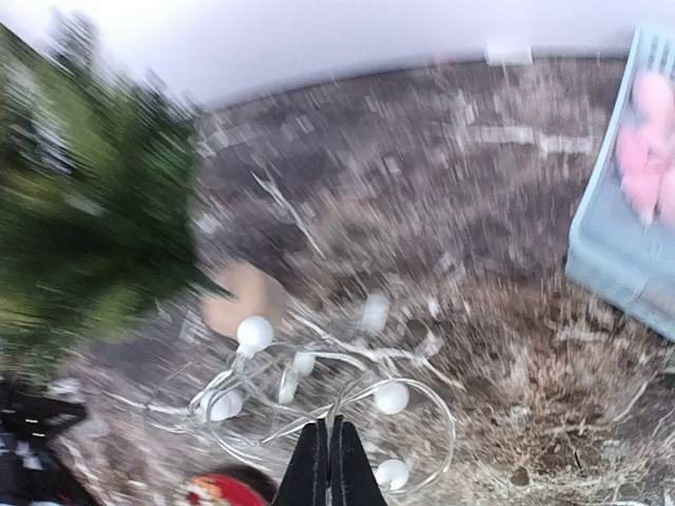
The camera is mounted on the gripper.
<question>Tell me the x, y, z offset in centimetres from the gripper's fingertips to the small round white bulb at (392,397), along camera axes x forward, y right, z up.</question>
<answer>(20.3, 5.7, -7.4)</answer>
